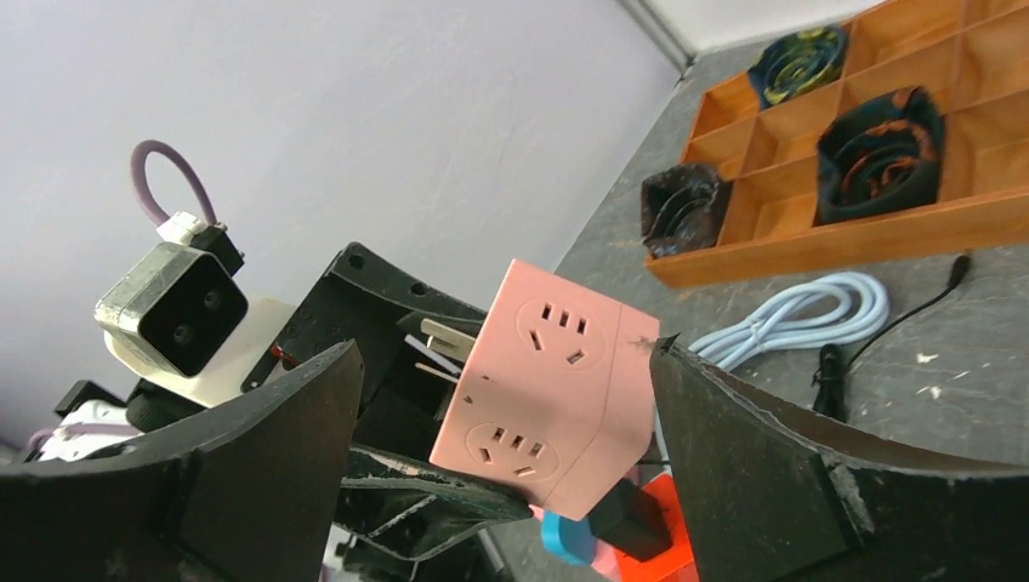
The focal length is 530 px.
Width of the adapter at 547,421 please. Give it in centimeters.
It measures about 6.1 cm.
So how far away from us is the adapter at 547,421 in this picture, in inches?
Estimated at 6.3 in.
